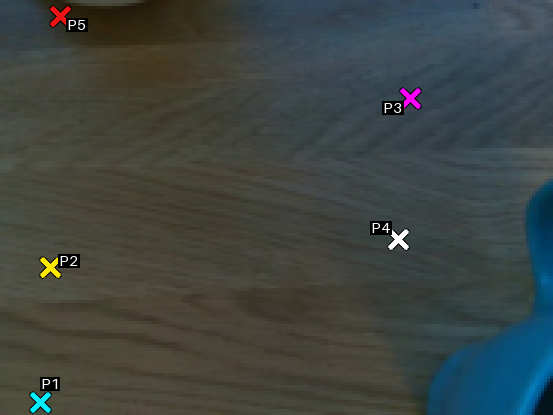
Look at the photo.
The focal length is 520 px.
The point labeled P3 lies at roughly 7.8 inches from the camera.
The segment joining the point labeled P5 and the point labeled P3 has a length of 5.4 inches.
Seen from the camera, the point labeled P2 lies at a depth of 7.2 inches.
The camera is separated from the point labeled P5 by 7.8 inches.
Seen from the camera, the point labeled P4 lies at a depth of 7.4 inches.
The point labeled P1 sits 6.9 inches from the camera.
